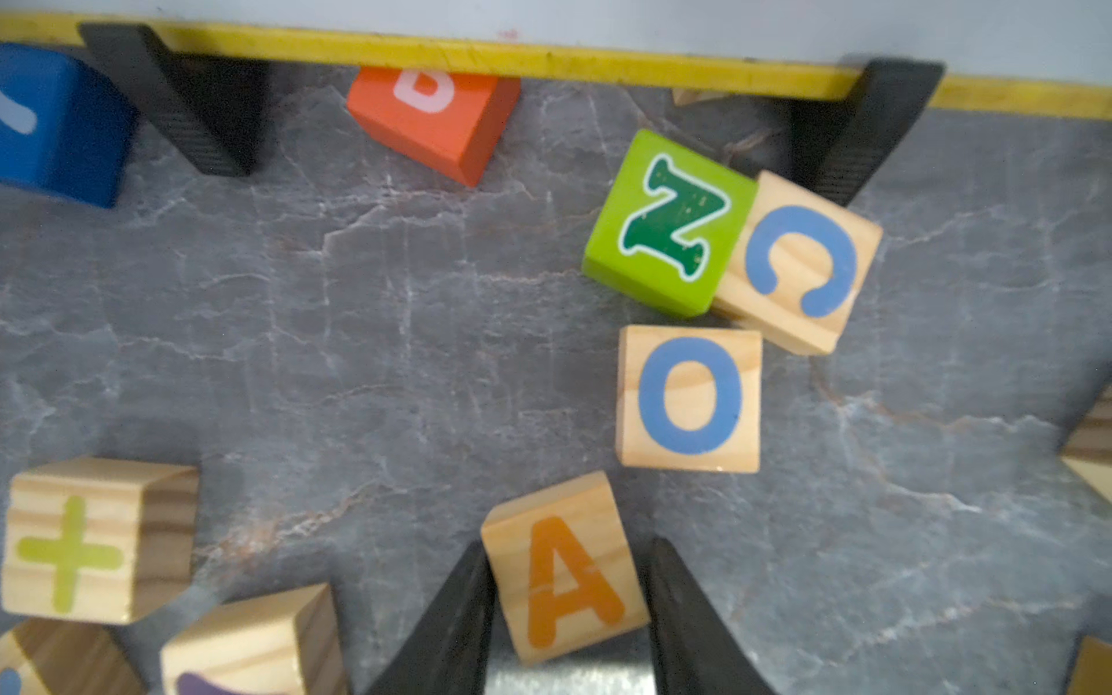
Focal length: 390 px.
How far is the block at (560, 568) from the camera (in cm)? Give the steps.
Physical span ≈ 3.0 cm
Endpoints: (498, 588), (629, 548)
Apparent span = √((629 - 498)² + (588 - 548)²) = 137 px
Distance = focal length · physical span / apparent span = 390 · 3.0 / 137 = 8.5 cm
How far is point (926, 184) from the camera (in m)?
0.102
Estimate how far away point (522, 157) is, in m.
0.103
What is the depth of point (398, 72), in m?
0.089
